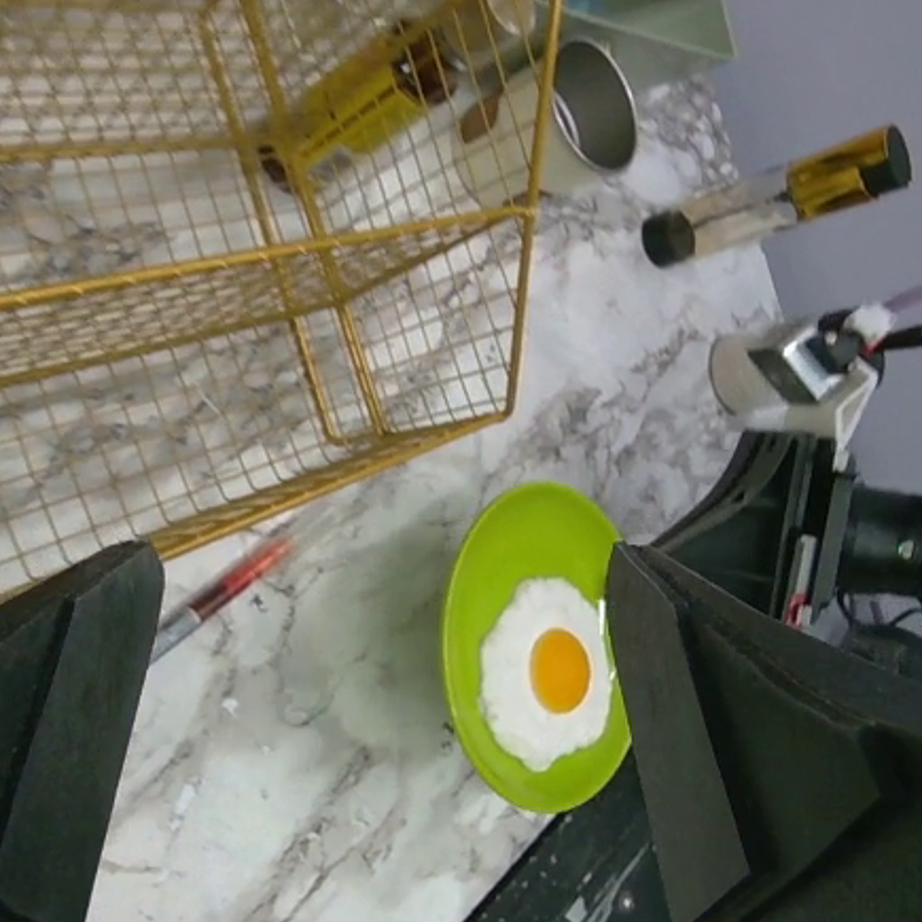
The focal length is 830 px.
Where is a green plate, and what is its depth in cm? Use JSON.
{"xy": [541, 533], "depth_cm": 41.2}
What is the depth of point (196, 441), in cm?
37.1
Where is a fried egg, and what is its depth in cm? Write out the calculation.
Pixel: (545, 660)
Opposite edges: (545, 579), (545, 768)
Apparent size = 768 - 579 = 189 px
Physical size ≈ 8.8 cm
Distance = focal length · physical size / apparent size = 830 · 8.8 / 189 = 38.6 cm
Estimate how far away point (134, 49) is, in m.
0.371
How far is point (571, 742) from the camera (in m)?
0.396
